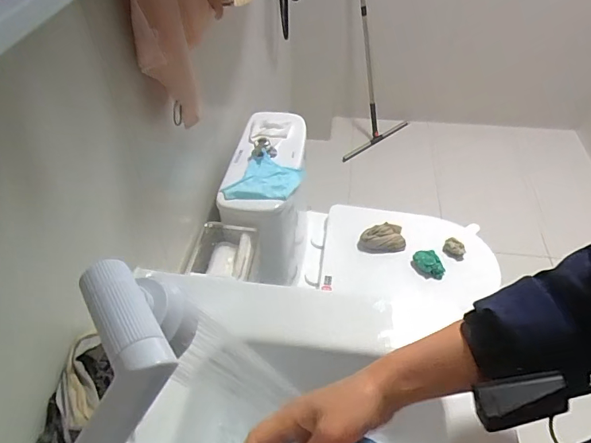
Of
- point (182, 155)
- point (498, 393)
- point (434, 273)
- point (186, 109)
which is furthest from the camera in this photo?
point (434, 273)

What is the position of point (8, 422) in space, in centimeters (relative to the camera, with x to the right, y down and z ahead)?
(-45.9, 32.2, 70.1)

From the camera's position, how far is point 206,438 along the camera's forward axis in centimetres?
54.8

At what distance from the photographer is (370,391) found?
38.5 cm

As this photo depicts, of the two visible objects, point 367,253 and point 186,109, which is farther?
point 367,253

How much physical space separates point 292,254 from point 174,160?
23.82 inches

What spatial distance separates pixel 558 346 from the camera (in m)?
0.371

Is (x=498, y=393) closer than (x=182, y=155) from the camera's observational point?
Yes

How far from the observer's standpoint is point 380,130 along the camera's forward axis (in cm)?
253.9

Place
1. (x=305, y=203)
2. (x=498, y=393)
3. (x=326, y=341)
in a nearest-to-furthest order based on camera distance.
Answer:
(x=498, y=393)
(x=326, y=341)
(x=305, y=203)

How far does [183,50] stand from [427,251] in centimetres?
87.5

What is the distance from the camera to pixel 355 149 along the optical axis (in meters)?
2.471

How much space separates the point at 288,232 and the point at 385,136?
1.413m

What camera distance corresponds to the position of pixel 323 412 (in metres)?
0.383

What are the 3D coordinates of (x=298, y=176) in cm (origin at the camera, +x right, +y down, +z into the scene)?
(0.6, -10.0, 97.7)

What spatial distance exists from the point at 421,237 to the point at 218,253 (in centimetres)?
64.7

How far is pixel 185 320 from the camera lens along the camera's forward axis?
27.1 cm

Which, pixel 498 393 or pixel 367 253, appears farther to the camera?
pixel 367 253

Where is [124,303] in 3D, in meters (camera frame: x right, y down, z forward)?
(-0.088, 0.042, 0.226)

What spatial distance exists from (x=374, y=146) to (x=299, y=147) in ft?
4.968

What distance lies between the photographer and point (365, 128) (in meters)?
2.698

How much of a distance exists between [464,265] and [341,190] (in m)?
1.147

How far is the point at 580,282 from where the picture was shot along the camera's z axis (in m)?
0.353
